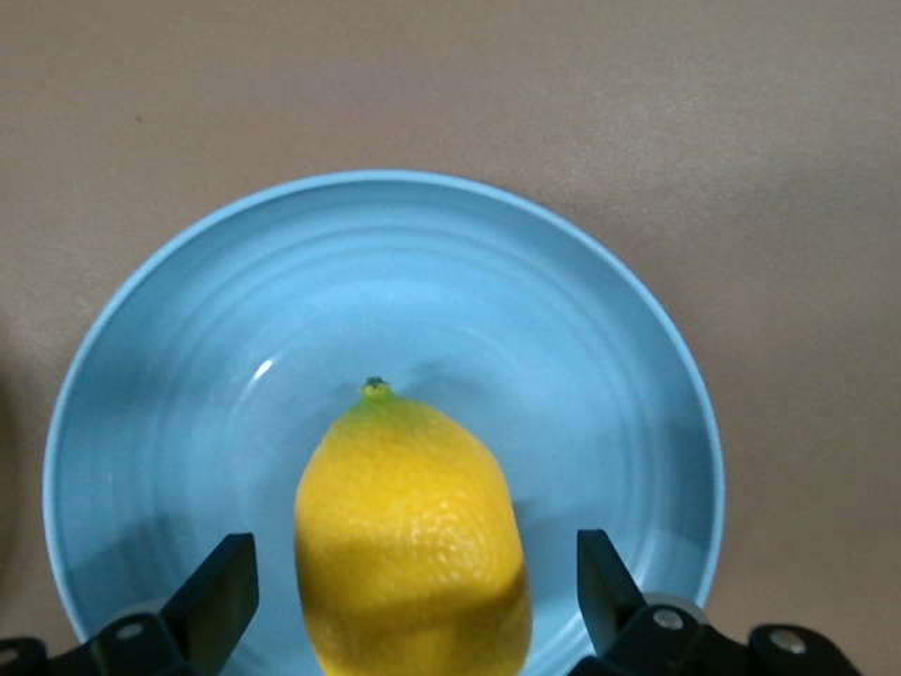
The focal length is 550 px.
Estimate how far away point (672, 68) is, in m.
0.17
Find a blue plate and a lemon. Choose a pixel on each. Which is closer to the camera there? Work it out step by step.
Blue plate: at (439, 285), depth ≈ 16.4 cm
Lemon: at (414, 580), depth ≈ 11.8 cm
Depths: 11.8 < 16.4
Closer to the camera: lemon
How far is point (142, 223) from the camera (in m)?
0.17
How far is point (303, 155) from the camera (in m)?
0.17
